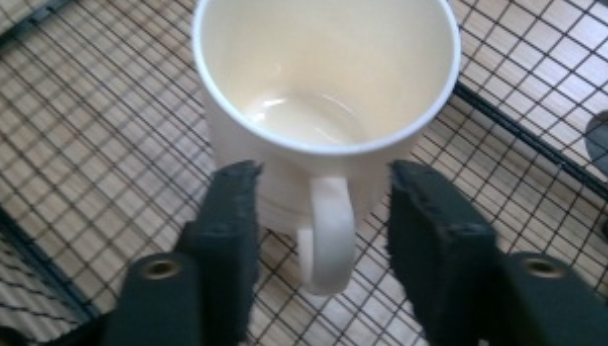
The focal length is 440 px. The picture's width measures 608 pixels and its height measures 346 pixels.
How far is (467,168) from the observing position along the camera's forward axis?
0.227m

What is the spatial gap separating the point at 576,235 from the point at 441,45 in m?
0.134

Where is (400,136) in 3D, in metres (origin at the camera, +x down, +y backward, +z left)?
(-0.010, -0.120, -0.026)

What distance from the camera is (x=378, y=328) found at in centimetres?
19.2

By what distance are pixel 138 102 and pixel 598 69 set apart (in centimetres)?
25.8

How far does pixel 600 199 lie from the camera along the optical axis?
0.226 m

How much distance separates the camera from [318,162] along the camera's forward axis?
0.401 feet

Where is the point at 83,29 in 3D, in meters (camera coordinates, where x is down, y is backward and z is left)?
(-0.081, -0.241, 0.124)

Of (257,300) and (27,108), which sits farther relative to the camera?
(27,108)

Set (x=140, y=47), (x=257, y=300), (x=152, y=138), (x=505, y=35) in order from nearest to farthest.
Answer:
(x=257, y=300) → (x=152, y=138) → (x=140, y=47) → (x=505, y=35)

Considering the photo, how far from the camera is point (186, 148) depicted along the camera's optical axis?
0.217 metres

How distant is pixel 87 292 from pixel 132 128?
8.1cm

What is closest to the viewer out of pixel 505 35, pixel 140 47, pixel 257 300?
pixel 257 300

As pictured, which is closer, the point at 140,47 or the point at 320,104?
the point at 320,104

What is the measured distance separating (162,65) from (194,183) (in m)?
0.072

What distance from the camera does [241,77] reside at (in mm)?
179

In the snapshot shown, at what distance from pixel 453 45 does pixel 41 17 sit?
0.224 metres

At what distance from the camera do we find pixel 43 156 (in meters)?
0.210

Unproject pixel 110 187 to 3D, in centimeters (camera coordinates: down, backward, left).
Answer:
(0.7, -20.7, 9.3)

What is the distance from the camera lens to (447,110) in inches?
9.42

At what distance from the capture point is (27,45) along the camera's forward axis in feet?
0.768

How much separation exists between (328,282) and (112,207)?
4.75 inches

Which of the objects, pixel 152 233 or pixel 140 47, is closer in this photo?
pixel 152 233
